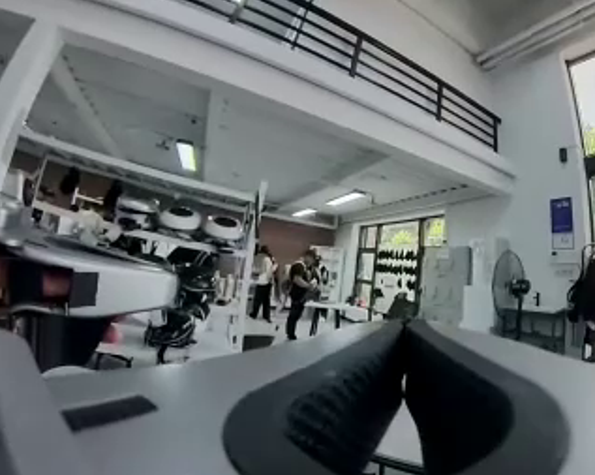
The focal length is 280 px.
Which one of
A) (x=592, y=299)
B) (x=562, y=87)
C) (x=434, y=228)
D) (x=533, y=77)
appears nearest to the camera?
(x=592, y=299)

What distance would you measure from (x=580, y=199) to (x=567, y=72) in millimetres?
2294

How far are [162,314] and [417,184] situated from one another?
431.4 cm

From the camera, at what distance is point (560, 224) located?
266.0 cm

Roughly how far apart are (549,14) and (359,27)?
11.303 feet

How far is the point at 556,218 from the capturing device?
2720 millimetres

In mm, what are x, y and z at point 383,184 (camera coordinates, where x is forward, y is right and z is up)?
(5091, 1571, 968)

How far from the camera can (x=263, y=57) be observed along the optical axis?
2293mm

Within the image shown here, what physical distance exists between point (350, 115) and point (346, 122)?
0.325 feet

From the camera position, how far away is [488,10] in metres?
3.393

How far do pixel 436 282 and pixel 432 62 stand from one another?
3.623 meters

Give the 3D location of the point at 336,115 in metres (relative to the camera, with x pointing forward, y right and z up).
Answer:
(2.583, 0.327, 1.164)

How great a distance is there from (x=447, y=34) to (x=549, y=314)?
4822mm

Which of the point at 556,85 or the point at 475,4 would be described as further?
the point at 475,4

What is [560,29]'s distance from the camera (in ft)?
7.317

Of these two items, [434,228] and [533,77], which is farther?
[434,228]

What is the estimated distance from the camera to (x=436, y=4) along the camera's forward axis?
10.971 feet

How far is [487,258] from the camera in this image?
3521mm

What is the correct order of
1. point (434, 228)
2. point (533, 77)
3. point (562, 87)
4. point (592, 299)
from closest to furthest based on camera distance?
point (592, 299)
point (562, 87)
point (533, 77)
point (434, 228)

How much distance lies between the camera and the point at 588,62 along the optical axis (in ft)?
7.331

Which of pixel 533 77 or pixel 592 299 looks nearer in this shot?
pixel 592 299

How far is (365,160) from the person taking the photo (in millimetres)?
3857

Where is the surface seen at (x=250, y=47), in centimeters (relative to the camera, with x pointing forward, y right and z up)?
(224.4, -51.4, 158.9)
